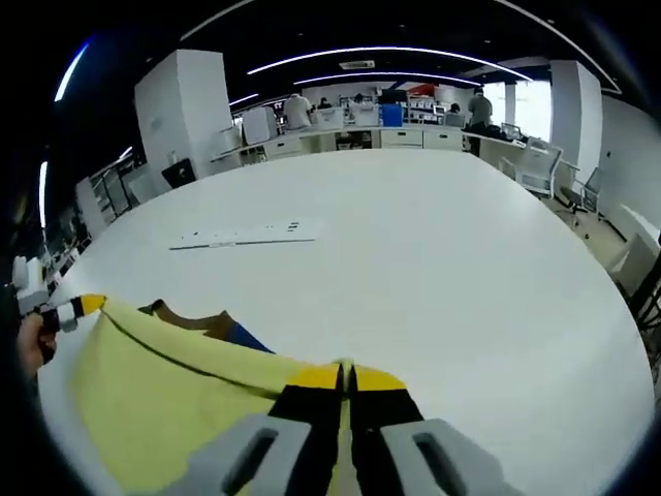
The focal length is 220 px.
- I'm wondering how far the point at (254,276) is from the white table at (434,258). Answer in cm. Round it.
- 19 centimeters
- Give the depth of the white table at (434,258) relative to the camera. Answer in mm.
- 209 millimeters
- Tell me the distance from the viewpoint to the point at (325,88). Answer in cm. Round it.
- 479 centimeters
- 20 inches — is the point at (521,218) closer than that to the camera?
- yes
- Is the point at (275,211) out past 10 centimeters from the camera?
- yes
